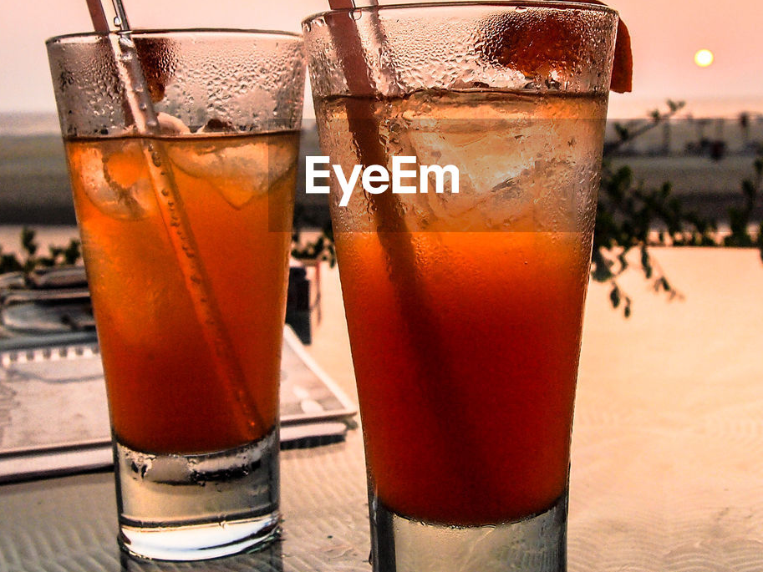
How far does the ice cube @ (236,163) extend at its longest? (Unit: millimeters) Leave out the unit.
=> 33
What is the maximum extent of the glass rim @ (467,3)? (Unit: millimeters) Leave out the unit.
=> 71
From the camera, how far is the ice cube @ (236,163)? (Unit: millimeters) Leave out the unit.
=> 424
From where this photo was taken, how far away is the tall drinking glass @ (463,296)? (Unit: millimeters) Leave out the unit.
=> 368
